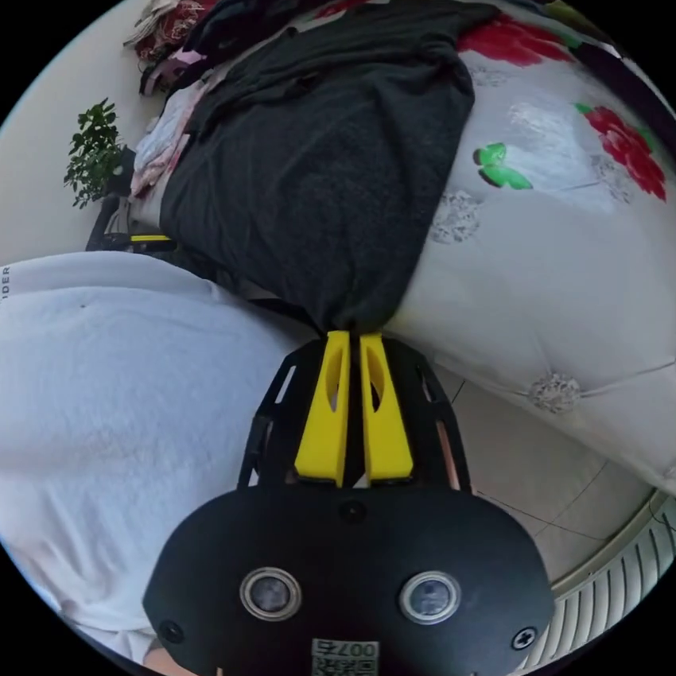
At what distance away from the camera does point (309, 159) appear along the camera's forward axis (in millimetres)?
148

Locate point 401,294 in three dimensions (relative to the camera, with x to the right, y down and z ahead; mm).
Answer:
(39, -27, 134)

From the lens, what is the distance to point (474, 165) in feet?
0.31

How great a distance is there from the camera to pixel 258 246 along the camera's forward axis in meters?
0.20

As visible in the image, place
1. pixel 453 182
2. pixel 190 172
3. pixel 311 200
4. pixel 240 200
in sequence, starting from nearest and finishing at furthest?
pixel 453 182 < pixel 311 200 < pixel 240 200 < pixel 190 172

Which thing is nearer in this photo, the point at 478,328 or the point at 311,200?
the point at 478,328

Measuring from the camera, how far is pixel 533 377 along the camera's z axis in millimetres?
101

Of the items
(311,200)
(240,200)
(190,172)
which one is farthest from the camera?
(190,172)

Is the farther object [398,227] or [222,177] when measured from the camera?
[222,177]

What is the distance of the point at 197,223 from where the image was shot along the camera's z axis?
0.866 feet

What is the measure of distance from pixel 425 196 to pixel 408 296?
0.209 feet

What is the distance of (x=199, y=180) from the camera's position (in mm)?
254

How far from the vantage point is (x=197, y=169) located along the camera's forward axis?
0.26 meters

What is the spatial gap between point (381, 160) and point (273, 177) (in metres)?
0.11

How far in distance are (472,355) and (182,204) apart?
17.95 inches

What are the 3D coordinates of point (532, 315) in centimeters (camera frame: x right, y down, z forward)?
(10.4, -1.2, 9.2)

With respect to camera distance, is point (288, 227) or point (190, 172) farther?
point (190, 172)

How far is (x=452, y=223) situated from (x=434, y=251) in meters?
0.02

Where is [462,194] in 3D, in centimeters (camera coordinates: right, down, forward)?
(7.2, -8.3, 10.2)

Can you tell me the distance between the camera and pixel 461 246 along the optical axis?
0.350 ft

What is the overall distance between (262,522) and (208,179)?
0.37 meters

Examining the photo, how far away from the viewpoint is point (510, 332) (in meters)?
0.10

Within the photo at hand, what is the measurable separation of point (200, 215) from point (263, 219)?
0.16 metres
